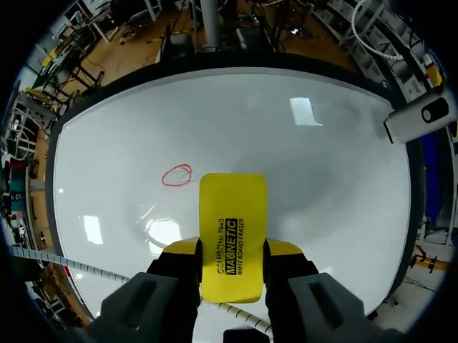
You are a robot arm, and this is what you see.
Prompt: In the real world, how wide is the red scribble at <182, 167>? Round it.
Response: The breadth of the red scribble at <182, 167> is about 2cm.

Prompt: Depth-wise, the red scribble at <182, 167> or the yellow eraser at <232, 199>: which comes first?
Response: Of the red scribble at <182, 167> and the yellow eraser at <232, 199>, the lower depth value goes to the yellow eraser.

